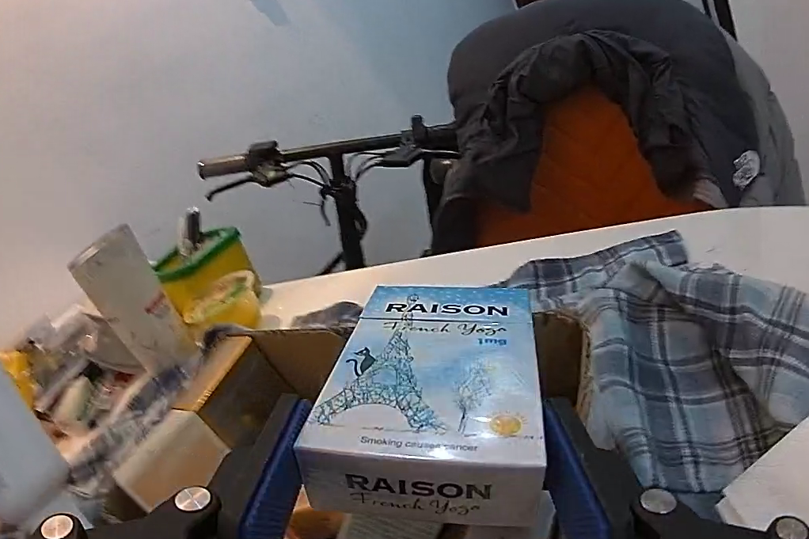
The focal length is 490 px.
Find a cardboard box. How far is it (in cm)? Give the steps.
Position in the image: (427, 421)
Opposite edges: (317, 400), (541, 408)
Size in pixels = sqrt((541 - 317)^2 + (408 - 400)^2) = 224 px
Actual size ≈ 5.5 cm
Depth = focal length * actual size / size in pixels = 490 * 5.5 / 224 = 12.0 cm
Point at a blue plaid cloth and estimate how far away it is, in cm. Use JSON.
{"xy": [708, 360], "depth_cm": 25.0}
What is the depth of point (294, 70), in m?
1.316
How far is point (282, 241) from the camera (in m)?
1.234
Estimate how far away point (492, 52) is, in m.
0.625
